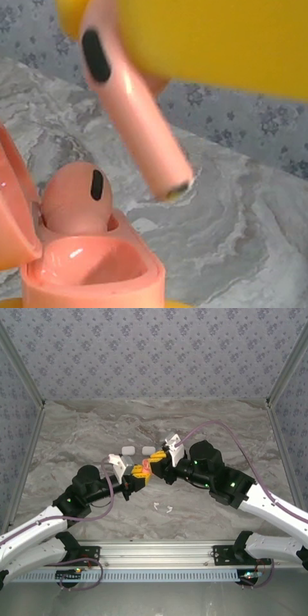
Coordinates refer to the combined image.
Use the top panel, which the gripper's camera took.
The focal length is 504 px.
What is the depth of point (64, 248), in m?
0.075
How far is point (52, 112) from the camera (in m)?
0.680
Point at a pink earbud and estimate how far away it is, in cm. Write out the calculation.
Position in the image: (135, 111)
Endpoints: (87, 8), (184, 191)
Span in the image = √((184 − 87)² + (191 − 8)²) = 207 px
Real span ≈ 2.7 cm
Depth = focal length × real span ÷ span in the image = 504 × 2.7 ÷ 207 = 6.6 cm
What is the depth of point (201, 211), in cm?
55.8
